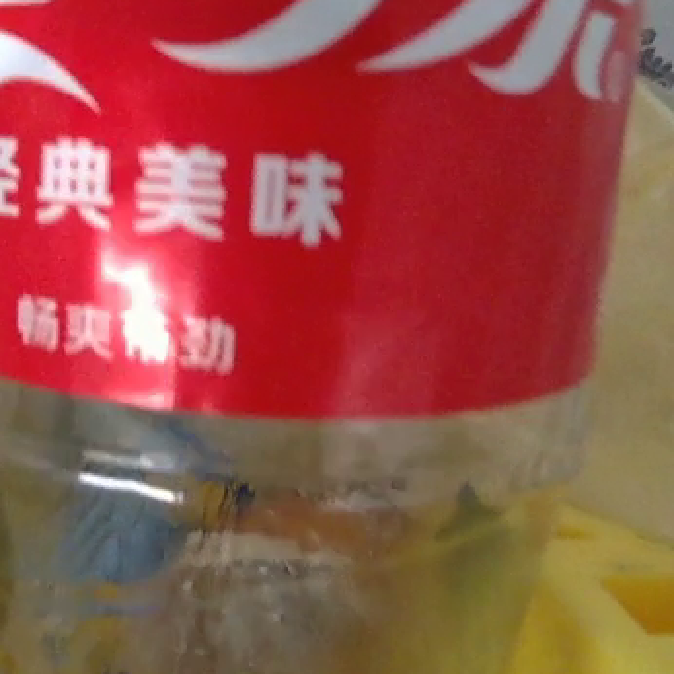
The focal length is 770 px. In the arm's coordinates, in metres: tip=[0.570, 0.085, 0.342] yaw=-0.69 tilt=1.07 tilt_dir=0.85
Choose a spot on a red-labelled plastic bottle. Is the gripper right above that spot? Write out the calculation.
Red-labelled plastic bottle: pixel (267, 115)
Spot straight below the gripper: (231, 529)
Offset right in the picture ~ 0.000 m
Offset up in the picture ~ 0.016 m
Picture right, in the arm's axes = (cos(yaw), sin(yaw)) = (cos(-0.69), sin(-0.69)) = (0.771, -0.637)
Picture up, in the arm's axes = (-sin(yaw), cos(yaw)) = (0.637, 0.771)
Move = offset right * picture right + offset up * picture up = 0.000 * (0.771, -0.637) + 0.016 * (0.637, 0.771) = (0.010, 0.012) m
New position = tip + move = (0.570, 0.085) + (0.010, 0.012) = (0.580, 0.097) m
Distance to move = sqrt(0.010**2 + 0.012**2) = 0.016 m
Lined up (within 0.02 m)? 0.016 < 0.02, so yes
